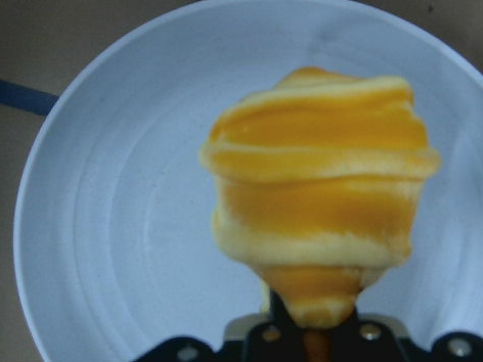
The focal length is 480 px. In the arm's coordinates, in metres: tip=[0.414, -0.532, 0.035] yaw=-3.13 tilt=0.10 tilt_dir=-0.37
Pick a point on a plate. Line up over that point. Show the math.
Plate: at (122, 270)
Spot straight below the gripper: (308, 254)
Gap right in the image ≈ -0.078 m
Gap up in the image ≈ -0.006 m
Image right, in the arm's axes = (cos(yaw), sin(yaw)) = (cos(-3.13), sin(-3.13)) = (-1.000, -0.012)
Image up, in the arm's axes = (-sin(yaw), cos(yaw)) = (0.012, -1.000)
Move = gap right × image right + gap up × image up = -0.078 × (-1.000, -0.012) + (-0.006) × (0.012, -1.000) = (0.078, 0.007) m
Goal = tip + move = (0.414, -0.532) + (0.078, 0.007) = (0.492, -0.525) m
Length of the move = √(0.078² + 0.007²) = 0.078 m
Lined up before the move (within 0.02 m)? 0.078 ≥ 0.02, so no
